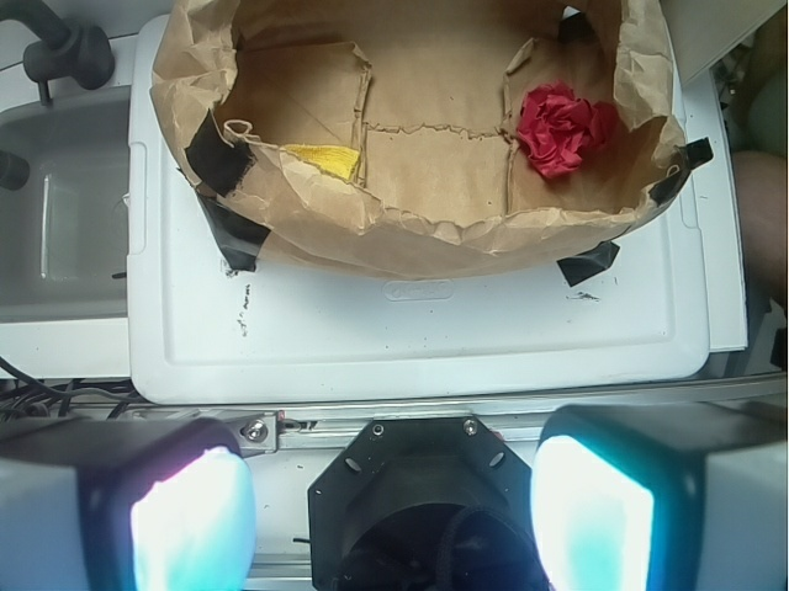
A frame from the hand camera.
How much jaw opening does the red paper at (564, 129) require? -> 5.6cm
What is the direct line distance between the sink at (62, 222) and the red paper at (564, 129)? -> 40.5cm
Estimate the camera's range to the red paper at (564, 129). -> 25.5cm
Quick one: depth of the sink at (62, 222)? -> 33.7cm
